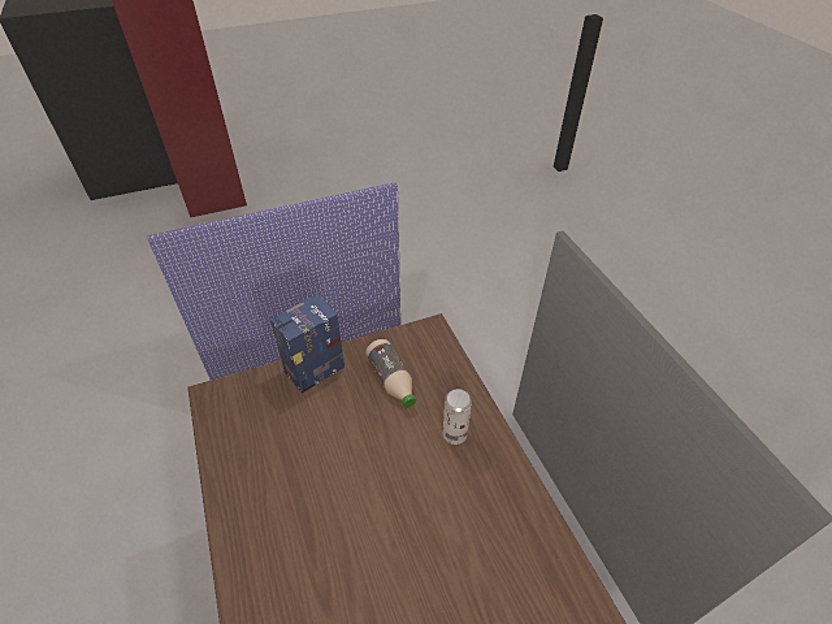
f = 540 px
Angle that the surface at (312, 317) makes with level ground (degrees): 1°
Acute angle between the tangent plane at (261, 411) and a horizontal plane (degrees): 0°
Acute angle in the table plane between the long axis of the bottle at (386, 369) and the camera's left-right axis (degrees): 63°
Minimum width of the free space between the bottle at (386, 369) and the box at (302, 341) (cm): 5.3cm
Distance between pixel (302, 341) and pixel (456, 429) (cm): 36.8cm
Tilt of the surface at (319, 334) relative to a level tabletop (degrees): 90°
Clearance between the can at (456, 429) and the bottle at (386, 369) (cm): 7.9cm
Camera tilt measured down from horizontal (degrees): 46°
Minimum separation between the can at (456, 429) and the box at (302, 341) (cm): 28.3cm
